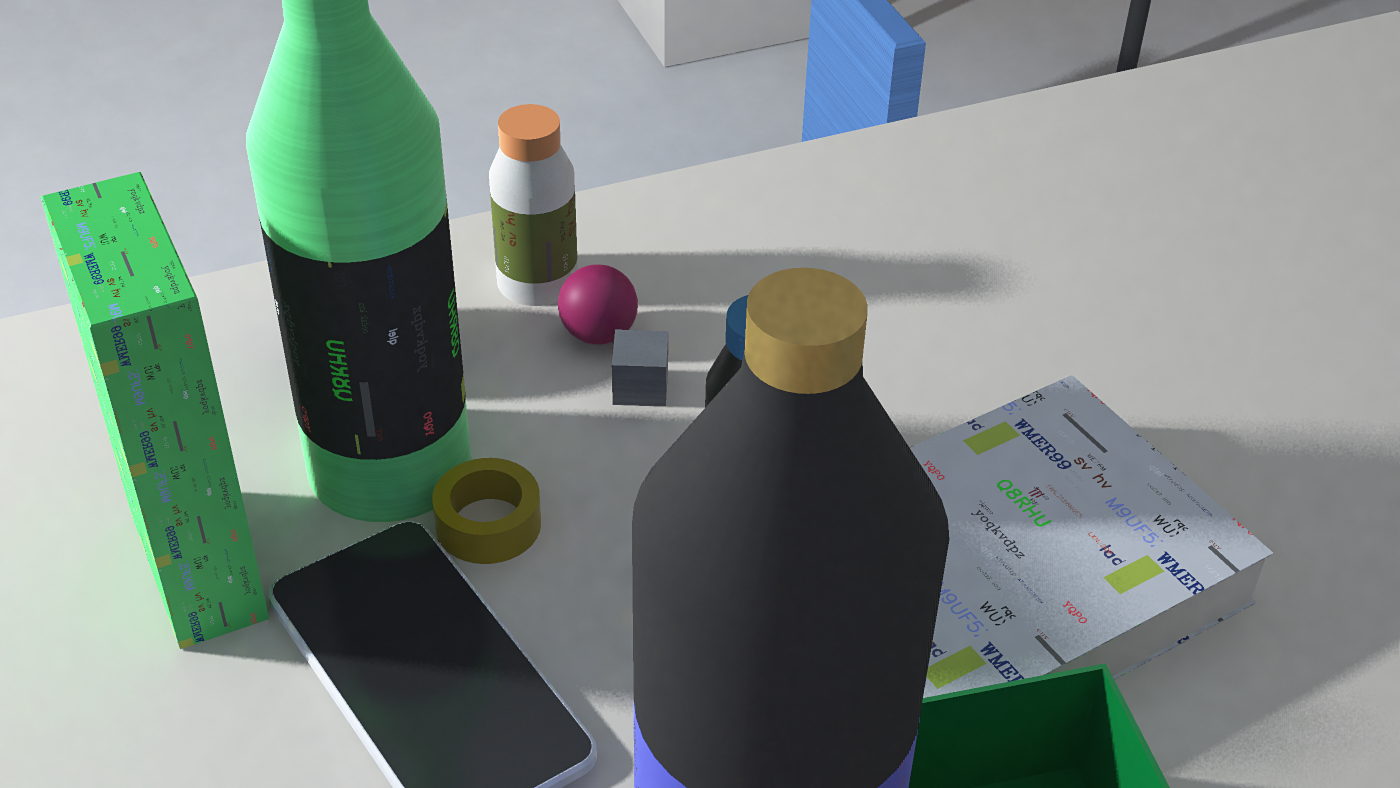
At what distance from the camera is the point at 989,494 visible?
78.6 cm

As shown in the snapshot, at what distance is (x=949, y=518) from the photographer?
2.542 feet

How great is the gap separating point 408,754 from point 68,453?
25.0cm

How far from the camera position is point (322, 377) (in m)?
0.756

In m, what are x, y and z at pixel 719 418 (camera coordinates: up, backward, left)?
(-0.006, -0.467, -0.005)

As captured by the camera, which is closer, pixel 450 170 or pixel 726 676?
pixel 726 676

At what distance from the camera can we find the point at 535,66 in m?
2.657

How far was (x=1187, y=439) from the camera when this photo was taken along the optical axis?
33.90 inches

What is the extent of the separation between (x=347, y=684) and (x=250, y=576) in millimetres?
62

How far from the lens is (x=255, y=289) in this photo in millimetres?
930

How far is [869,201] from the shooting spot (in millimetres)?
995

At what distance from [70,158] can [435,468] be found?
1858 mm

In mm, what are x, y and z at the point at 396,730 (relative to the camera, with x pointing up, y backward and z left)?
(-134, -718, 121)

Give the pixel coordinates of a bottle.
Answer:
(786, 567)

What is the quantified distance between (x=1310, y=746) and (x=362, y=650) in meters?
0.390

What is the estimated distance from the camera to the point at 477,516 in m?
0.816

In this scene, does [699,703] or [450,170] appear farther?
[450,170]

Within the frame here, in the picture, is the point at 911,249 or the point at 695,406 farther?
the point at 911,249

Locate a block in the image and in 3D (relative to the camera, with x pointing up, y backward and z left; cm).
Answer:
(640, 368), at (1.2, -85.4, 2.8)
